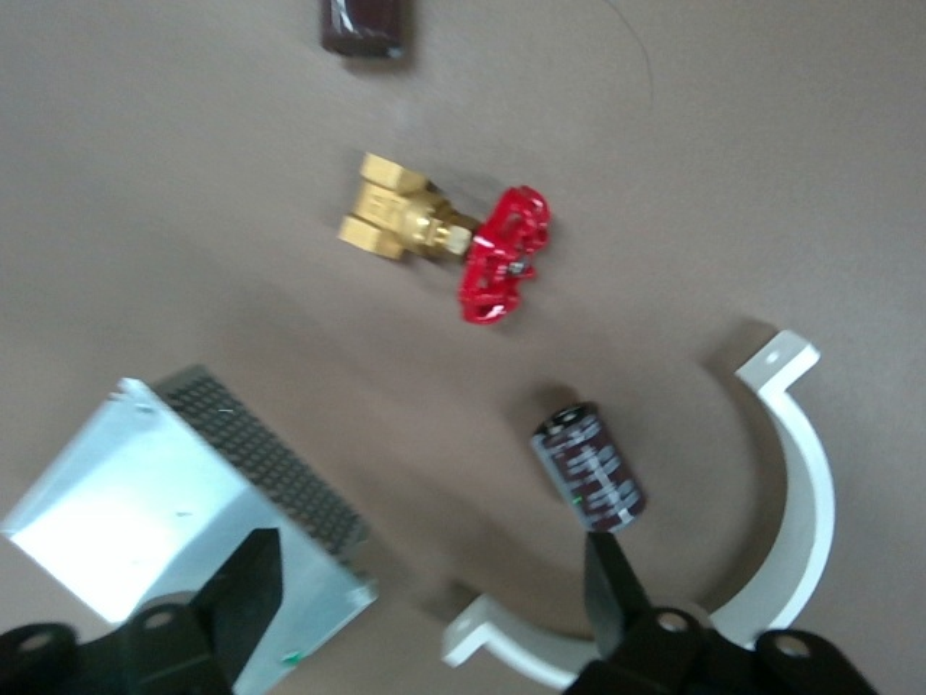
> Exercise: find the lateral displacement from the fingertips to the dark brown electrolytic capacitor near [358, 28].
2.7 cm to the left
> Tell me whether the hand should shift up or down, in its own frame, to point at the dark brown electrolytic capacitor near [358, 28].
up
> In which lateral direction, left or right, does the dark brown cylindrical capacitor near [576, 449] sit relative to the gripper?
right
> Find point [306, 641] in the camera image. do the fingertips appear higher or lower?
higher
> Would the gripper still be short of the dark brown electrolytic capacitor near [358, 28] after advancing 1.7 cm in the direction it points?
yes
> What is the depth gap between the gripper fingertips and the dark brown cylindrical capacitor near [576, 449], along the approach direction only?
5.6 cm
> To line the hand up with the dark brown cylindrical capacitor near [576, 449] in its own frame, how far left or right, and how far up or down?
5.3 cm to the right and 2.0 cm up
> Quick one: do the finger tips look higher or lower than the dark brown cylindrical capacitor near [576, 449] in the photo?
lower
